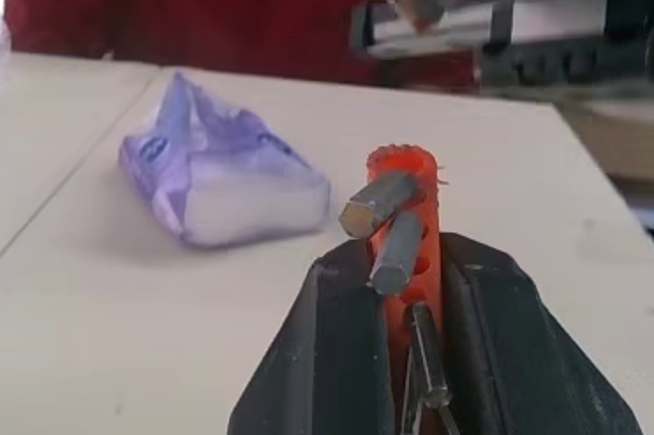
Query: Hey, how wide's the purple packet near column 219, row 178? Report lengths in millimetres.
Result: 99 millimetres
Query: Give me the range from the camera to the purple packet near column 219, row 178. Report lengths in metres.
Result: 0.379 metres
